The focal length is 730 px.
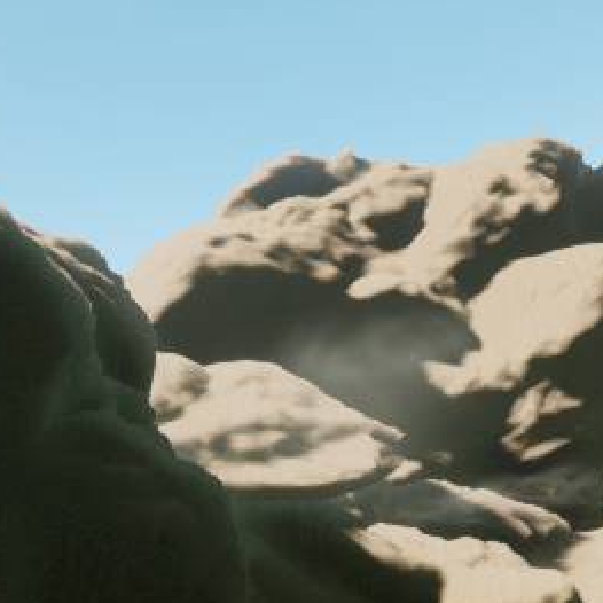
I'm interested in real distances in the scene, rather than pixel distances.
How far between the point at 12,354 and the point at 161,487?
6.52 m

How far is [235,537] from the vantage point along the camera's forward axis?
985 inches

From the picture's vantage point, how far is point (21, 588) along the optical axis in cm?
1950

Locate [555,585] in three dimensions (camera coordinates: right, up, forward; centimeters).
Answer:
(1249, -1403, 3345)

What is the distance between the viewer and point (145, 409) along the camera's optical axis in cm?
4241

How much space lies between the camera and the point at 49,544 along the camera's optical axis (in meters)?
21.3

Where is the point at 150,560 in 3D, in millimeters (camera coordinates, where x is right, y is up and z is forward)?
(-4481, -7798, 20955)

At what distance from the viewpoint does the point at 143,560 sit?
822 inches

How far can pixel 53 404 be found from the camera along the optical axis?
27423 millimetres

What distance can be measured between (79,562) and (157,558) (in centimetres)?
229

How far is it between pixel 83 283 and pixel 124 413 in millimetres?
12933

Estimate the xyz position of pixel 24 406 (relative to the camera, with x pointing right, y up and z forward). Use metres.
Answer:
(-8.73, -3.55, 23.41)

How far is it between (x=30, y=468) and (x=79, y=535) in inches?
115

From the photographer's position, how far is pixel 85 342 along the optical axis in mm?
30049

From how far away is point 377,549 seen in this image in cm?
3623

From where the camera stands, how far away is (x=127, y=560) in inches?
823
